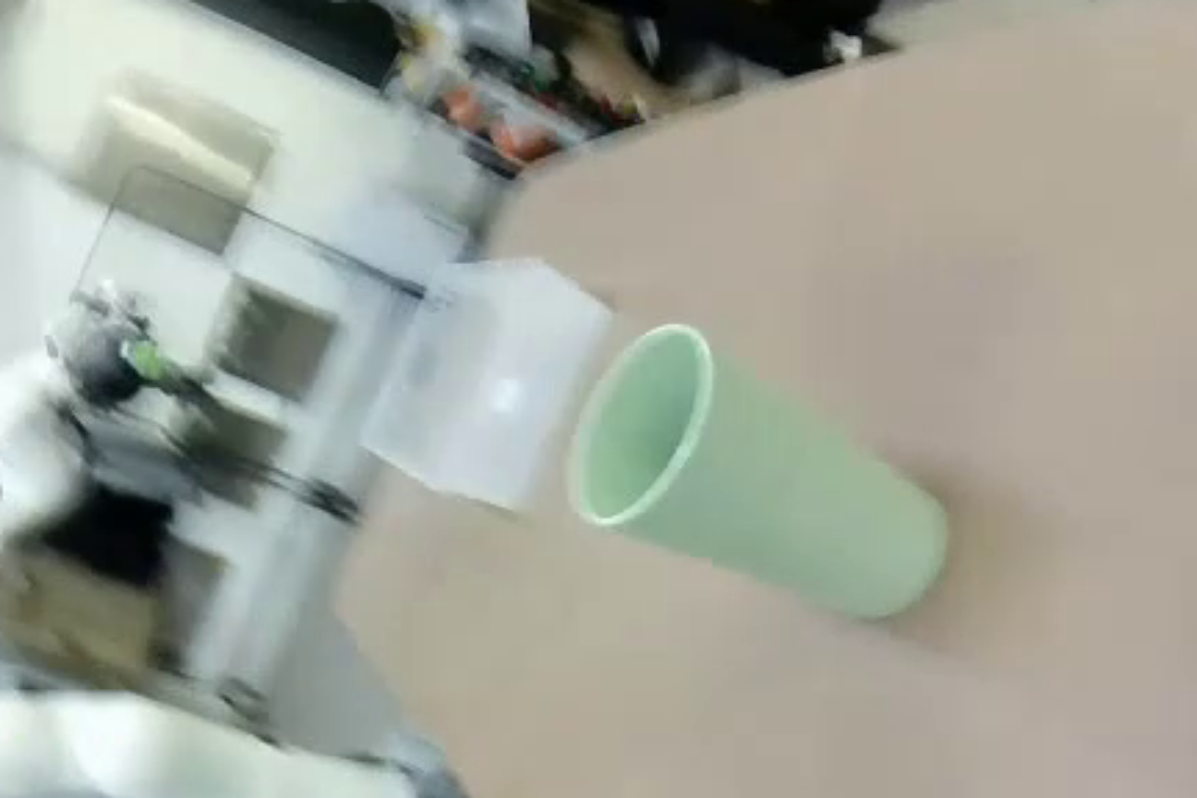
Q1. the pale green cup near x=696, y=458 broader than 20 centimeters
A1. No.

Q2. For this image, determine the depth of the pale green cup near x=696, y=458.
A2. Estimated at 14.2 inches.

